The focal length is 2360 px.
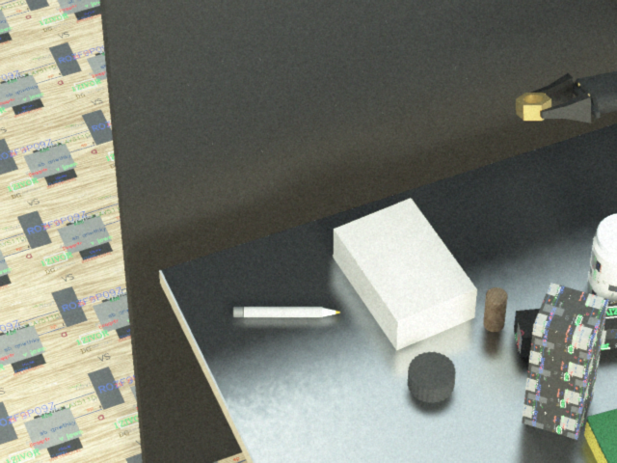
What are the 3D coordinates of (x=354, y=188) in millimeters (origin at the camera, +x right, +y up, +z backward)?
(65, 61, -3338)

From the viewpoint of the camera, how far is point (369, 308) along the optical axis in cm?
306.4

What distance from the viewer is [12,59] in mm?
4265

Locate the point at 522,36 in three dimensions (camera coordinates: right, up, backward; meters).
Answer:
(0.293, 0.268, -3.240)

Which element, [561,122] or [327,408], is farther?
[561,122]

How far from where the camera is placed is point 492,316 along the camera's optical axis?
9.920 ft

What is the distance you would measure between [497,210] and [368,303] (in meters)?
0.245

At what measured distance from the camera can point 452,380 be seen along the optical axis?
2.966 metres

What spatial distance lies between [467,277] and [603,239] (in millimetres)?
181

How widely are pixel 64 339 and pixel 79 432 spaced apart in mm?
189

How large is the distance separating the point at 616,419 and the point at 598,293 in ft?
0.697

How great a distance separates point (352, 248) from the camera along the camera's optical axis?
3.058 metres

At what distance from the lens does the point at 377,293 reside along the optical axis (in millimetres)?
3015

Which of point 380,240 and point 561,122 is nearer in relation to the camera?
point 380,240

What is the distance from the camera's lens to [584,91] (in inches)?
115.88

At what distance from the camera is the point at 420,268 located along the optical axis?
3037 millimetres

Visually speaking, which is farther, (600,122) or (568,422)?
(600,122)
